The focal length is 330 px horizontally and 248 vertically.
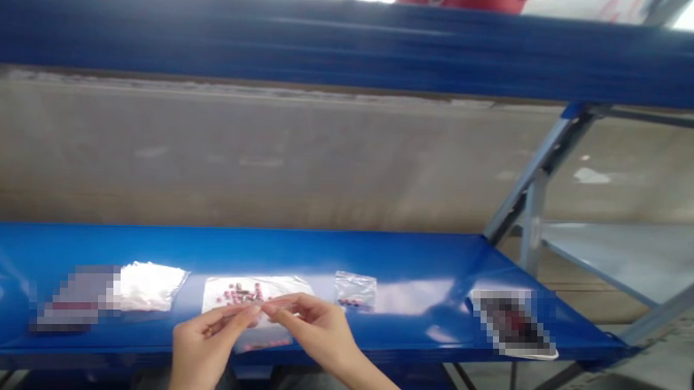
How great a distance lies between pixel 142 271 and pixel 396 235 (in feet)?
1.841

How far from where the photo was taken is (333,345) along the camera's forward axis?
10.71 inches

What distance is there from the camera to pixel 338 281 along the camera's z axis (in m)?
0.540

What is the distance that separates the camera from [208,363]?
0.782 ft

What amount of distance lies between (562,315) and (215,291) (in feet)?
1.888

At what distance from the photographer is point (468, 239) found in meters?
0.833

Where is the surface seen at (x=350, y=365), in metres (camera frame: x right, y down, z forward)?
(0.006, 0.201, 0.261)

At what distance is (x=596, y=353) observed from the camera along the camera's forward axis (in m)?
0.500

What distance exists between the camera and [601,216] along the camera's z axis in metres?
1.175

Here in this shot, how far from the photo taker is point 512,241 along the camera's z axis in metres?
0.835

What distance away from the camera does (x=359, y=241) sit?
760mm

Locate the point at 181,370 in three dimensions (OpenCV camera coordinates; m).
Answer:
(-0.141, 0.198, 0.230)

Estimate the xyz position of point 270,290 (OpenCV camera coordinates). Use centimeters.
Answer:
(-12.0, 20.0, 48.2)

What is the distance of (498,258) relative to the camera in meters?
0.856
